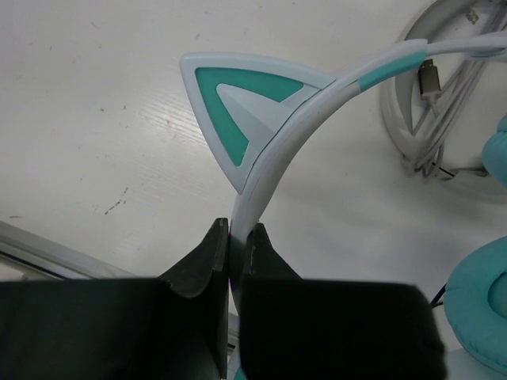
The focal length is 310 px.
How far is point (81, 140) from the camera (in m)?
0.344
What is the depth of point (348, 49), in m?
0.322
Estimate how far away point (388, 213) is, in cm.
32.6
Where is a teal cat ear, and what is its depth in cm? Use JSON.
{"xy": [243, 95], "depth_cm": 10.8}
